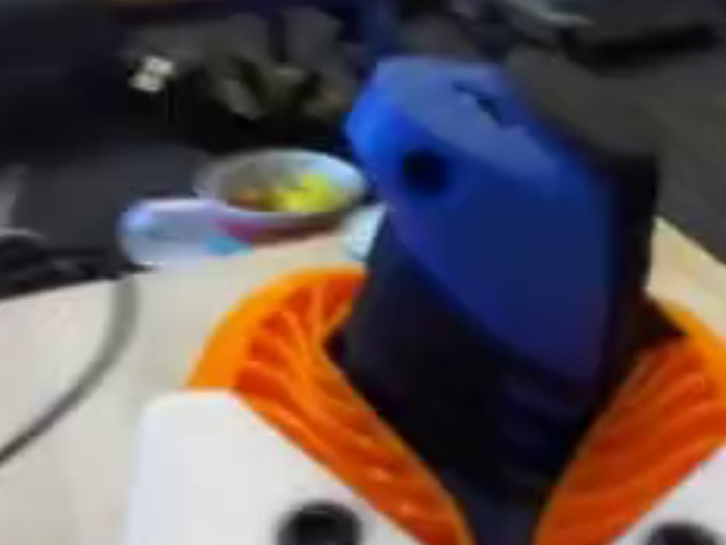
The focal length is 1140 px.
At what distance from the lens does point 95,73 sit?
2.199m

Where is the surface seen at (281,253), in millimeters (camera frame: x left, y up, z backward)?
(69, 17, -1008)

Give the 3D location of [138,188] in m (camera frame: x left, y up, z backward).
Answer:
(0.339, 0.130, -1.791)

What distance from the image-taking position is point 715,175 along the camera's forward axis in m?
3.240

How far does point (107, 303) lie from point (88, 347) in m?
0.064

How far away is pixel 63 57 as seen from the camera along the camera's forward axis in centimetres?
217.8

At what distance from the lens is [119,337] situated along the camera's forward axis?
2.744 feet

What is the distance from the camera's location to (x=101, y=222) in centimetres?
165.1

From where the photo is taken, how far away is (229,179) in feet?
3.758

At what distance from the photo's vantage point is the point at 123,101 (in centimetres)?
220.9

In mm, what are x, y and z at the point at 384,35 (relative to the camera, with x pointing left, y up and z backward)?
(-49, 507, -2427)

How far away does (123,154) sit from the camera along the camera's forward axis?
1934mm

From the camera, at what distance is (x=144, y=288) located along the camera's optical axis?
0.969 meters
